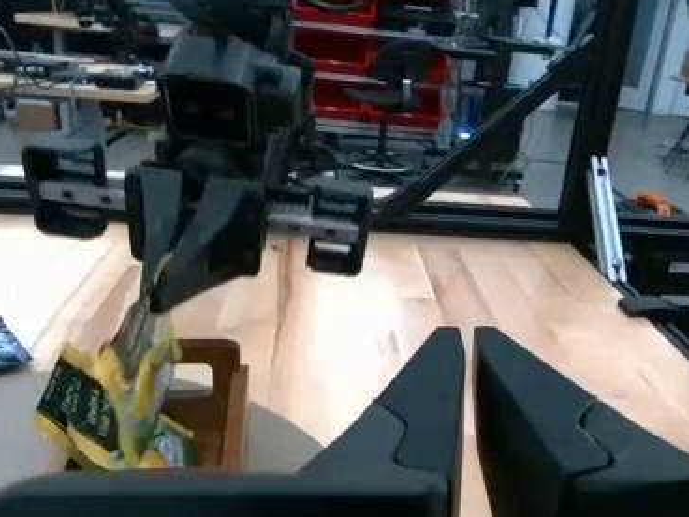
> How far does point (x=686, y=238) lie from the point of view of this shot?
around 0.705 meters
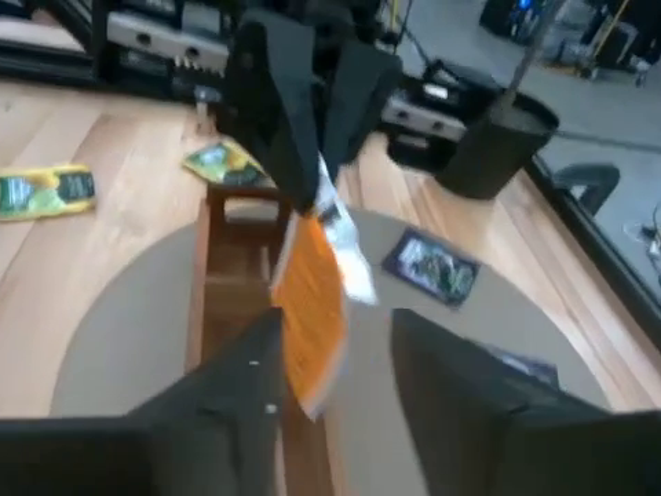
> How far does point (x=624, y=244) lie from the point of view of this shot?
around 2.164 meters
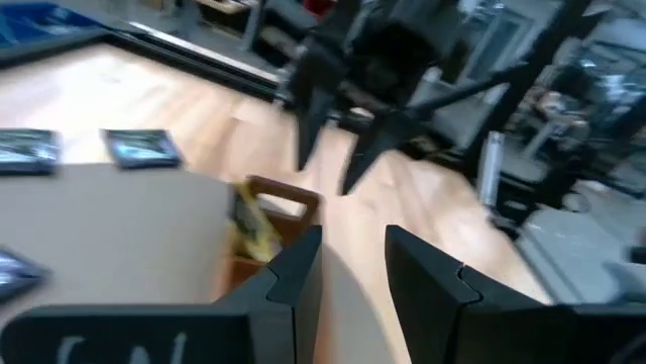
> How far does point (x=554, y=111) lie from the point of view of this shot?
around 4.212 meters
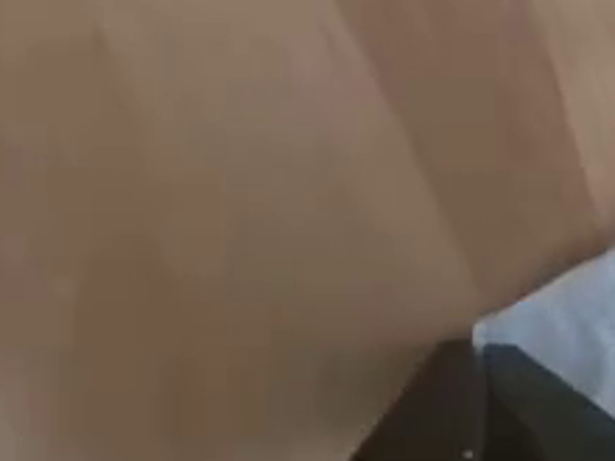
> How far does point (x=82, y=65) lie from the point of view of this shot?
around 0.086 meters
